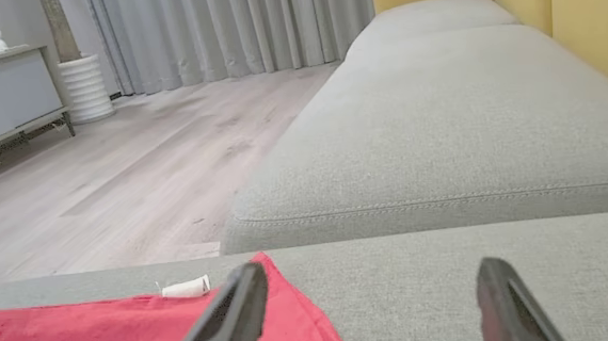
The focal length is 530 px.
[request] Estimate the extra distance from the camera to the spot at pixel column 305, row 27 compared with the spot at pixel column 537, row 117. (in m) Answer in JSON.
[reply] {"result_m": 3.04}
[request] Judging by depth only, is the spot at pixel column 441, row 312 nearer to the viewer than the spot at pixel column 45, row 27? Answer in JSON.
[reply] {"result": true}
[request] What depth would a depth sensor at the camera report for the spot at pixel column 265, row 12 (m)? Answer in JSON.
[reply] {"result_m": 3.69}
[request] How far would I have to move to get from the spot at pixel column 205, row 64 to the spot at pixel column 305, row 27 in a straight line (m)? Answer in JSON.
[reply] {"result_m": 0.77}
